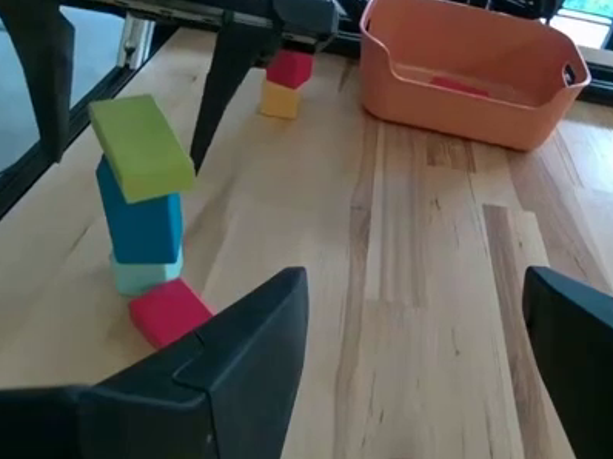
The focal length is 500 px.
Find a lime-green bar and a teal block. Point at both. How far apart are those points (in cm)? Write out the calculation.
Lime-green bar: pixel (151, 164), depth ≈ 20.9 cm
Teal block: pixel (137, 276), depth ≈ 26.7 cm
Offset in the image plane ≈ 6.5 cm
Depth offset = 26.7 - 20.9 = 5.8 cm
Total distance = √(offset in the image plane² + depth offset²) = √(6.5² + 5.8²) = 8.7 cm
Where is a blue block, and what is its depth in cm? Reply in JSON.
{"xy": [144, 222], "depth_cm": 24.0}
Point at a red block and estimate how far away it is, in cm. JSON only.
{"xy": [168, 313], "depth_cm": 26.0}
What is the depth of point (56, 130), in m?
0.228
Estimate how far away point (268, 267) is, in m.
0.315
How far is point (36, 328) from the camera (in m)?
0.256
